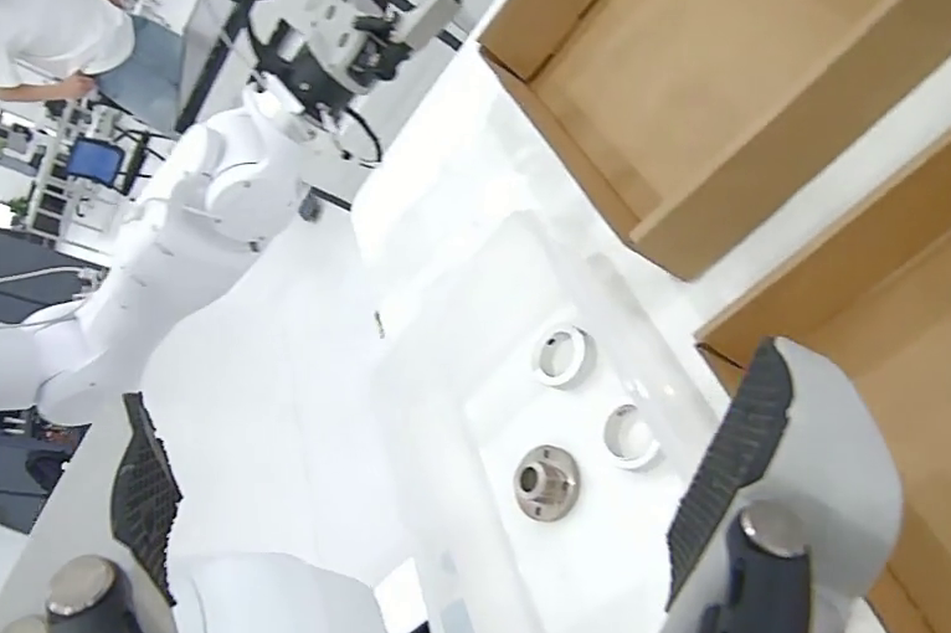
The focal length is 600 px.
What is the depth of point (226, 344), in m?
3.068
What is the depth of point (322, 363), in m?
2.279
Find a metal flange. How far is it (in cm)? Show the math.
Location: (548, 483)
Opposite edges: (547, 446), (547, 521)
Size in the image = 521 - 446 = 75 px
True size: about 5.5 cm
Distance from the camera = focal length * true size / size in the image = 600 * 5.5 / 75 = 44.0 cm
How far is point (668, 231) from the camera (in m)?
0.355
